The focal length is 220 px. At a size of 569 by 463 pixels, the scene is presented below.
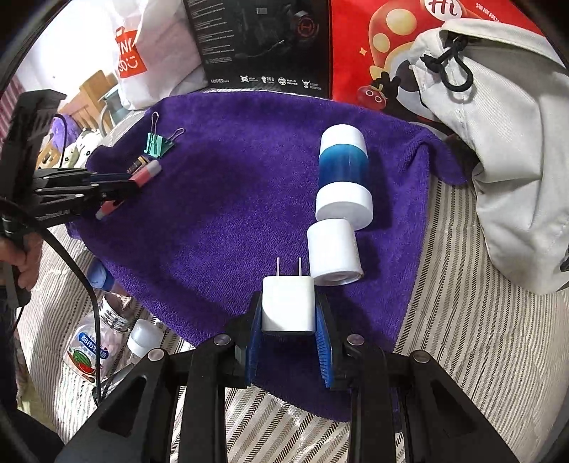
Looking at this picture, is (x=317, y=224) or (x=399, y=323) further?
(x=317, y=224)

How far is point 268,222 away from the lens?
15.4 cm

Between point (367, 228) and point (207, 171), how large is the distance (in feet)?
0.48

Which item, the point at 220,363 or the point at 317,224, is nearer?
the point at 220,363

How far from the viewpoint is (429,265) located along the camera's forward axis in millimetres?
133

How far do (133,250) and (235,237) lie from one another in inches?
3.97

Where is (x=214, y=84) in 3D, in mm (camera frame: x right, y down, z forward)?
(-123, -260, 277)

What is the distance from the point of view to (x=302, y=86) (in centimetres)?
23.0

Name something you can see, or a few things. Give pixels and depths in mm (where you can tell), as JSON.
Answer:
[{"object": "white charger plug", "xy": [288, 306], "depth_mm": 104}, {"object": "small bottle", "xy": [89, 349]}, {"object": "grey backpack", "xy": [516, 160]}, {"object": "white cap", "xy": [142, 342], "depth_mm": 109}, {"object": "white roll", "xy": [333, 253], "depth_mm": 111}]

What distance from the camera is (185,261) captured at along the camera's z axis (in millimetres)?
148

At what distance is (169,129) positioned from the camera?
0.749ft

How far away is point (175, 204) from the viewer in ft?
0.57

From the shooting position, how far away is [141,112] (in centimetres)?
31.0

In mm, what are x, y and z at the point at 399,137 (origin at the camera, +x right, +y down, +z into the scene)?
(91, -86, 149)

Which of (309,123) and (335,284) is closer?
(335,284)

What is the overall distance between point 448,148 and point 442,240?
75mm

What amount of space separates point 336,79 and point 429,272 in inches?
8.65

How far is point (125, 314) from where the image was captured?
129 mm
